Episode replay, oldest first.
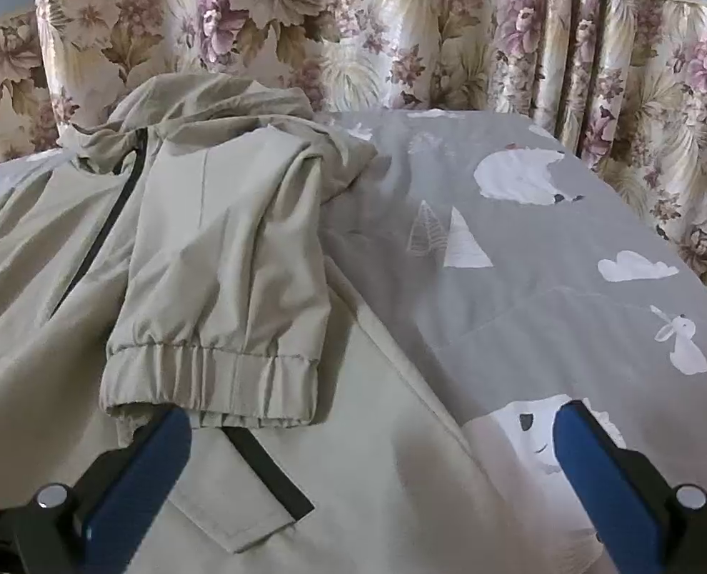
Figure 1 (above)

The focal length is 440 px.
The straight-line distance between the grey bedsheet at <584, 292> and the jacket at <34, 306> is 39.6 cm.
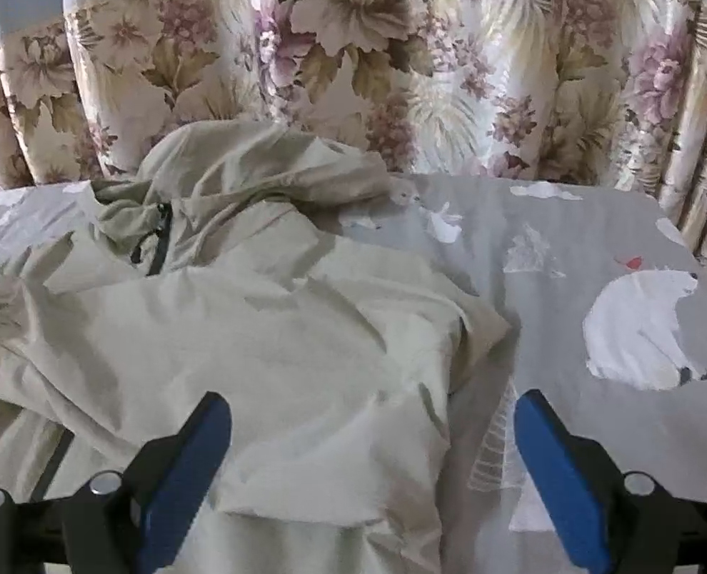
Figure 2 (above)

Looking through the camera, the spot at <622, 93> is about 42.3 cm away.
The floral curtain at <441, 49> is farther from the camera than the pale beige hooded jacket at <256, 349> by 19.8 cm.
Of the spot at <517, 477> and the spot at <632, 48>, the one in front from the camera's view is the spot at <517, 477>.
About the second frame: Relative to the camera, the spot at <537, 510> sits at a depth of 18.7 cm.
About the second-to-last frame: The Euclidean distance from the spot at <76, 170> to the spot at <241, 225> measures 35.4 cm.
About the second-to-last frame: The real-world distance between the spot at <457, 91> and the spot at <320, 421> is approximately 66.4 cm.
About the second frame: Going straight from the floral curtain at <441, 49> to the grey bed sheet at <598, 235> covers 28.5 cm.
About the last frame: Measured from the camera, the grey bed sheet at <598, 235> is 36.4 cm away.
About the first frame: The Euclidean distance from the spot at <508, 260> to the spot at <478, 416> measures 13.5 cm.
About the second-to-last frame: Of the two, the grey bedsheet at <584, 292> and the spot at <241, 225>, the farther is the grey bedsheet at <584, 292>.
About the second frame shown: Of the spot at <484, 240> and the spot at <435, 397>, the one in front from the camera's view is the spot at <435, 397>.
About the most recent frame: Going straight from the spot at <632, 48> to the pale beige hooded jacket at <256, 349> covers 50.7 cm.
